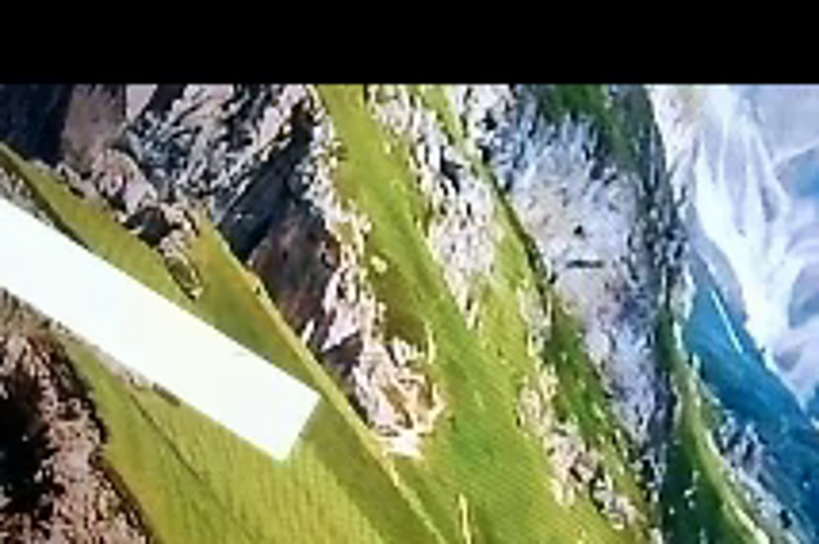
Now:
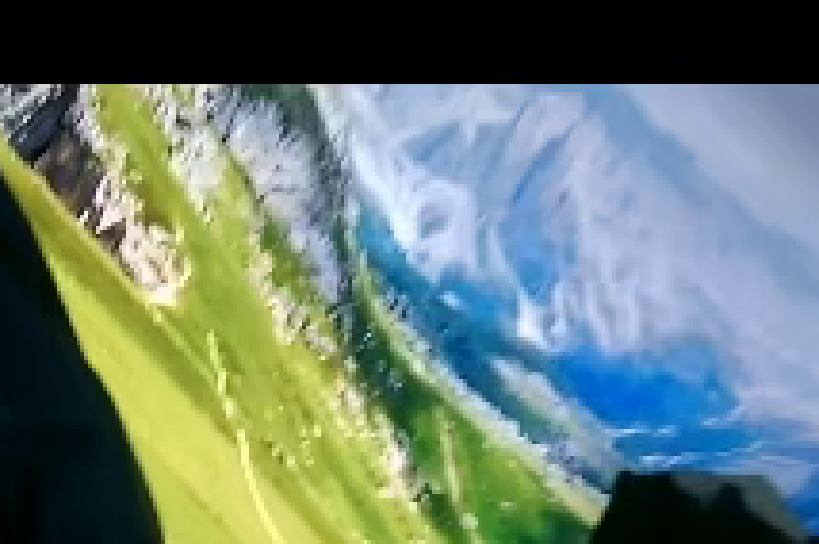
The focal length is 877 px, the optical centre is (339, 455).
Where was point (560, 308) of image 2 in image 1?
out of view
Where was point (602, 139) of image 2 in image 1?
out of view
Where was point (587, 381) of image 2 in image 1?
out of view
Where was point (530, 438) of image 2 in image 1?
out of view
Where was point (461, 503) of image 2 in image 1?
out of view
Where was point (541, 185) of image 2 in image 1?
out of view
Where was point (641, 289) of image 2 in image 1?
out of view
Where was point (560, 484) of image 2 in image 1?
out of view
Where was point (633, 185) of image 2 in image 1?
out of view
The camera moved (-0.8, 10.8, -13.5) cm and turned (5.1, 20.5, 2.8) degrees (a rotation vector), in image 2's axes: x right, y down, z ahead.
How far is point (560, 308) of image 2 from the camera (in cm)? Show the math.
Match in image 1: out of view, so can't triangulate
Depth ≈ 50.7 cm
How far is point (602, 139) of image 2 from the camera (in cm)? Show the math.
Match in image 1: out of view, so can't triangulate
Depth ≈ 50.7 cm
